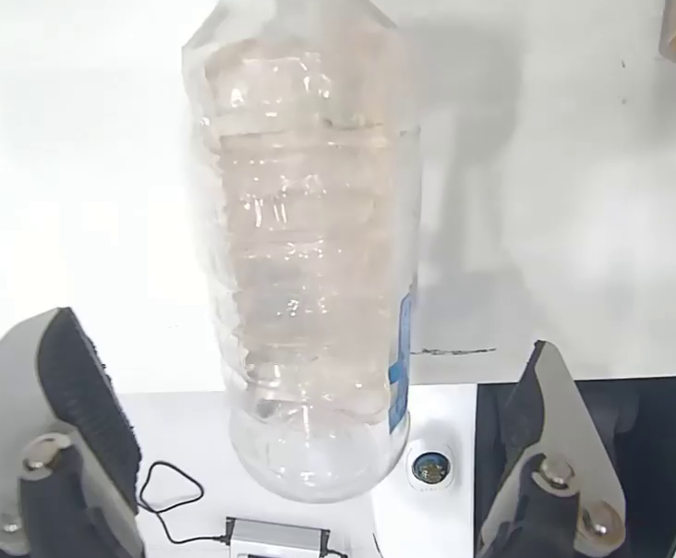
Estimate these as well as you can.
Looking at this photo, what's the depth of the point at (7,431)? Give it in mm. Somewhere near 81 millimeters.
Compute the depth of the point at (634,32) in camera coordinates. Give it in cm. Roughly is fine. Estimated at 14 centimeters.
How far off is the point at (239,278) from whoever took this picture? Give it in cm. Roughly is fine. The camera is 12 centimeters from the point at (239,278).
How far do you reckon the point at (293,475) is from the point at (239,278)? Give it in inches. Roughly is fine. Just about 3 inches.
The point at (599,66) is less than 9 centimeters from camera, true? no
